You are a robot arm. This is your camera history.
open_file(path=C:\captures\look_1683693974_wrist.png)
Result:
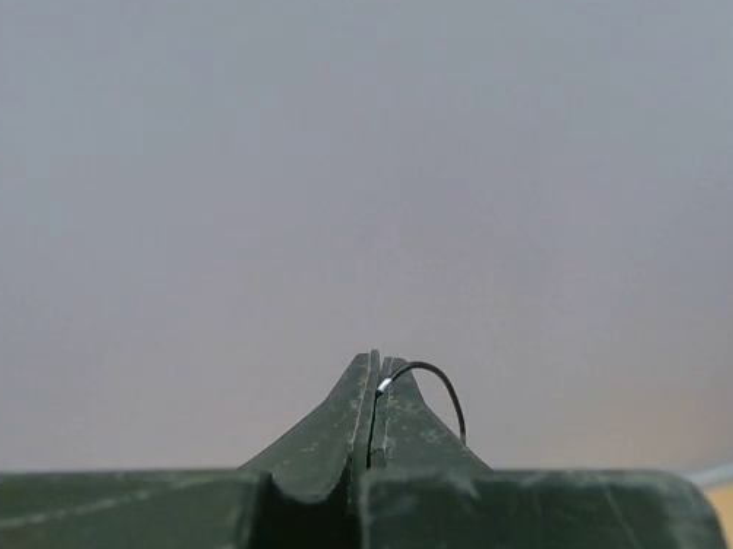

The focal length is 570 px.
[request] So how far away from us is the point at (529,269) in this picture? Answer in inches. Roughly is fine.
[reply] Maybe 26 inches.
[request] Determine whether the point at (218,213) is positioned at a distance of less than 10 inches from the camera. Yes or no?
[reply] no
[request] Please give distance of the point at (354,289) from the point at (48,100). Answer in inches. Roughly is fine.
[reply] Approximately 12 inches.
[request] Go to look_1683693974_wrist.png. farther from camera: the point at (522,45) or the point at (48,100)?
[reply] The point at (522,45) is farther.
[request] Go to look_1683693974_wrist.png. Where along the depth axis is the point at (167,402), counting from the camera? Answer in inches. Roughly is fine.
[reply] The camera is 24 inches from the point at (167,402).
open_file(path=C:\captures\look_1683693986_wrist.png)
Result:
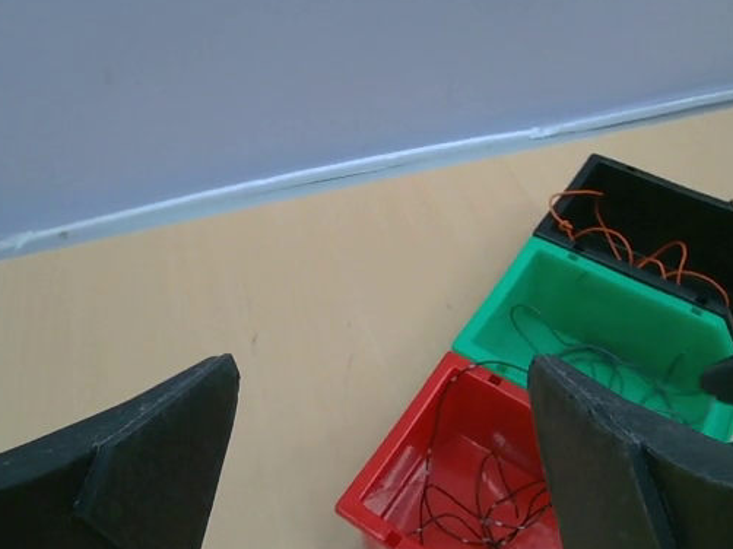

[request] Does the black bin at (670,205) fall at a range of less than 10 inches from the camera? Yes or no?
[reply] no
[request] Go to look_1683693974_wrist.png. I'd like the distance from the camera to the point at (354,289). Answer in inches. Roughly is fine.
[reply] Roughly 24 inches.
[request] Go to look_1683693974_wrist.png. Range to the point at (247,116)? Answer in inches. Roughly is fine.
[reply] The point at (247,116) sits about 20 inches away.
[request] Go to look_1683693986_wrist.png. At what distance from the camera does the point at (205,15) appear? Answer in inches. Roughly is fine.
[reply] The point at (205,15) sits about 18 inches away.
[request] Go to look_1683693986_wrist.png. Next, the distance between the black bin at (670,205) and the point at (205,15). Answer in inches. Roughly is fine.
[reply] I'd say 16 inches.
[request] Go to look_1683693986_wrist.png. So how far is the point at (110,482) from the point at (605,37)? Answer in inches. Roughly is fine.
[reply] Looks like 25 inches.
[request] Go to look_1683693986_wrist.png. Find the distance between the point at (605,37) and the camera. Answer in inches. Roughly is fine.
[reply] Roughly 23 inches from the viewpoint.
